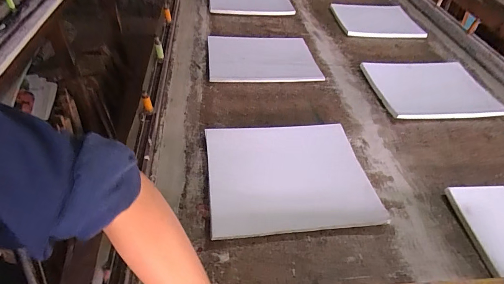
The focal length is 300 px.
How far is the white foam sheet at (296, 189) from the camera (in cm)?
52.4
